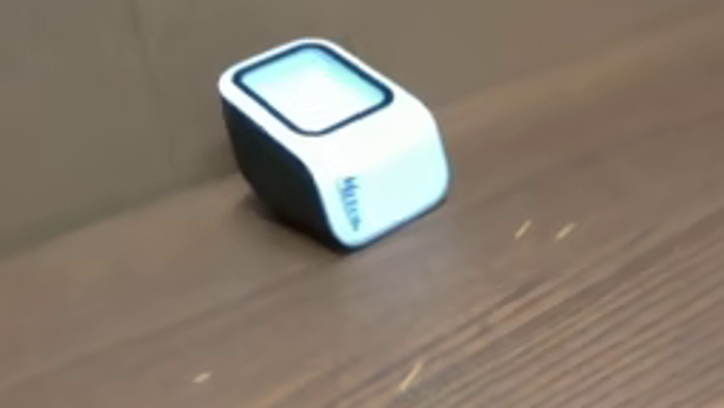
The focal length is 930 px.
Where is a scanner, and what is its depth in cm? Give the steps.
Location: (334, 146)
Endpoints: (249, 183), (409, 95)
Size in pixels = sqrt((409 - 249)**2 + (183 - 95)**2) = 183 px
Physical size ~ 11.0 cm
Distance from the camera = focal length * physical size / size in pixels = 930 * 11.0 / 183 = 55.9 cm
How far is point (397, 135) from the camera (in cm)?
52.8
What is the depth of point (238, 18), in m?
0.63
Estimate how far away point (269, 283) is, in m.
0.52
